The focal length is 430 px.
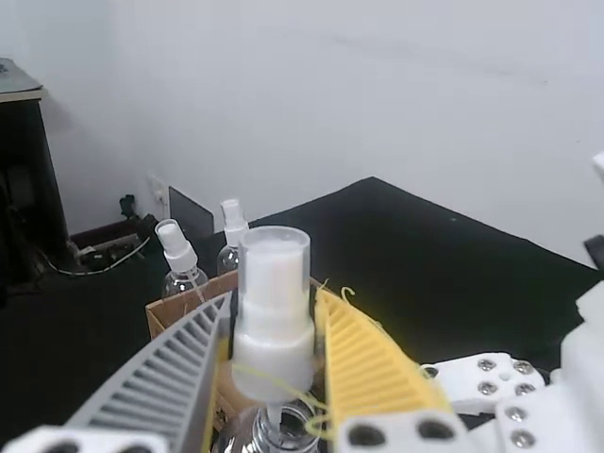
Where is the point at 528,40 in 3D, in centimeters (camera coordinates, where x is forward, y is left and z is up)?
(58.9, -32.6, 24.9)

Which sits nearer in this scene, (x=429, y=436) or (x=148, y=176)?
(x=429, y=436)

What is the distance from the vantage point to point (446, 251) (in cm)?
62.2

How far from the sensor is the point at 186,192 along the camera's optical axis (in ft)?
4.499

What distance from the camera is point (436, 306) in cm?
51.3

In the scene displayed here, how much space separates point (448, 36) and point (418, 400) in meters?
0.691

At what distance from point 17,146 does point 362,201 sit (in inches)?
48.87

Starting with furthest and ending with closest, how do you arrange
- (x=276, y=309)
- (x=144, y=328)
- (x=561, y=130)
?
(x=561, y=130) > (x=144, y=328) > (x=276, y=309)

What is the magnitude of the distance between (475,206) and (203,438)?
0.713 m

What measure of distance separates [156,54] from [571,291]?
113.7 cm

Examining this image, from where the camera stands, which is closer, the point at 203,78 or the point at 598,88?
the point at 598,88

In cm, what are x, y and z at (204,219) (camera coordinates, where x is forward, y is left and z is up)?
(134.7, 27.2, 0.8)

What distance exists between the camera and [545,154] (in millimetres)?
623

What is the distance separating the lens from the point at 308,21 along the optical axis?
2.695 ft

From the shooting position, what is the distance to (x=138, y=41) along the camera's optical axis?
124.2cm

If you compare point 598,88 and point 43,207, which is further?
point 43,207

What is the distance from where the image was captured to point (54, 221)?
1564mm

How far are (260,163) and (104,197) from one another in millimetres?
866

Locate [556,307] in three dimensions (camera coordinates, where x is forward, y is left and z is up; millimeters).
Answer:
(522, -323, -104)

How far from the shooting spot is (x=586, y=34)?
0.541 m

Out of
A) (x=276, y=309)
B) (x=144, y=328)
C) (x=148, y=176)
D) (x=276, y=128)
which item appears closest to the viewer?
(x=276, y=309)

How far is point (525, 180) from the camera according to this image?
2.143ft

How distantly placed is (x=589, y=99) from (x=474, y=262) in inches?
10.26
